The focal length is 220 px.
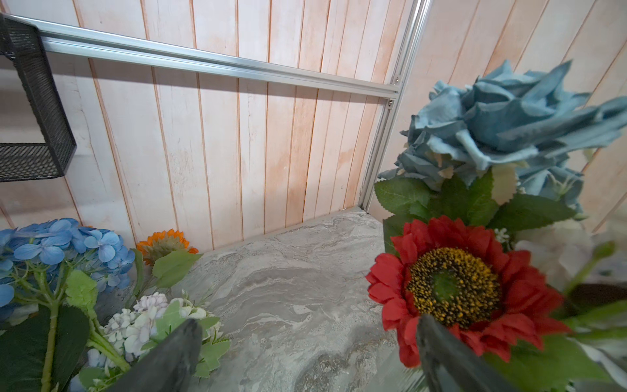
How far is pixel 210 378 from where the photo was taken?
1.030 feet

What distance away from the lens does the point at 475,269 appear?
0.443 feet

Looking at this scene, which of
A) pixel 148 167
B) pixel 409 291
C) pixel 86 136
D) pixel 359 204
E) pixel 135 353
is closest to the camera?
pixel 409 291

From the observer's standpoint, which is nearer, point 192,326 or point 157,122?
point 192,326

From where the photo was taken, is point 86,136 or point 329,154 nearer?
point 86,136

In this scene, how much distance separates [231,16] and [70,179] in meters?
0.369

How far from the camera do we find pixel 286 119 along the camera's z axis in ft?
1.765

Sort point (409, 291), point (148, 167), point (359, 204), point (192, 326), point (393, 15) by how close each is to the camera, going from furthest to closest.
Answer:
point (359, 204), point (393, 15), point (148, 167), point (409, 291), point (192, 326)

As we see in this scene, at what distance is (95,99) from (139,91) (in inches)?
2.28

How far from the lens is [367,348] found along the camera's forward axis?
383mm

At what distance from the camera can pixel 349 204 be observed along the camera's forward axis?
83.3cm

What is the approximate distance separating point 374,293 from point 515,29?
2.186 ft

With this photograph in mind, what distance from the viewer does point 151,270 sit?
0.435 metres

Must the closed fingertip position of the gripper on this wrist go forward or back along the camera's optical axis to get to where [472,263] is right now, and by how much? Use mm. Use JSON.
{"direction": "forward", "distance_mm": 43}

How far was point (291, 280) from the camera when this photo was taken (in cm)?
48.6

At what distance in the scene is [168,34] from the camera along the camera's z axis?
351mm

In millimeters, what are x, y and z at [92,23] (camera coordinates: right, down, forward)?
(-295, -230, 301)

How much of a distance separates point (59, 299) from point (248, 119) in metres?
0.402

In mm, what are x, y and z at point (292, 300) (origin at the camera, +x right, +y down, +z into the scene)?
(-30, 185, 443)

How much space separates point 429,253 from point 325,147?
0.530 m

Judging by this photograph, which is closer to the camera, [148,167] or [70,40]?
[70,40]

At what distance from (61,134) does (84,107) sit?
10.1cm

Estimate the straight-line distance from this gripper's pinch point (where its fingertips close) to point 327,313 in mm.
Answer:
371

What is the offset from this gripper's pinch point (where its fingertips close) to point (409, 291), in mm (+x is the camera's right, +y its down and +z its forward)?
(70, 5, 53)

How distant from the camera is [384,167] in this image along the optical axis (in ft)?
2.554

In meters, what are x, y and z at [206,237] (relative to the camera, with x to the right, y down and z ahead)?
(-0.244, 0.080, 0.534)

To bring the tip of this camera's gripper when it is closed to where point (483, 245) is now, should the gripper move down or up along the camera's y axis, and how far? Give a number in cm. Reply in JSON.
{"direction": "up", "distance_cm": 2.5}
